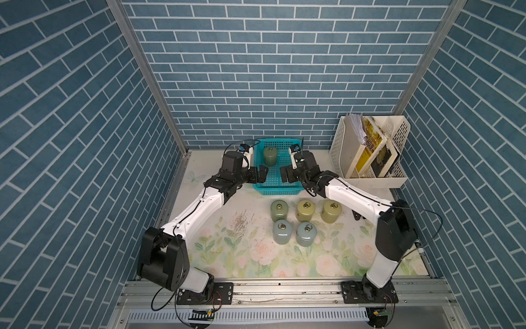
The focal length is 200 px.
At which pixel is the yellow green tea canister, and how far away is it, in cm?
(279, 209), 87.9 cm
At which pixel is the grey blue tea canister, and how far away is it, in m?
(282, 228), 0.822 m
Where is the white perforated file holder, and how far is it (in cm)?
(365, 151), 101.8 cm
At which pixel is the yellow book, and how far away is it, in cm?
(375, 138), 94.5 cm
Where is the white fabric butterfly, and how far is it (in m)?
(191, 175), 1.121 m
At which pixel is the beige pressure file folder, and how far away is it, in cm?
(352, 148), 84.4 cm
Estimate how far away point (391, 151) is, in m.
0.937
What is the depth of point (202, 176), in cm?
110.7
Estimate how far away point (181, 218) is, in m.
0.480
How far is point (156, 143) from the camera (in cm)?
98.1
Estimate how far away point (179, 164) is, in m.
1.225
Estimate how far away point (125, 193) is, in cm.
77.1
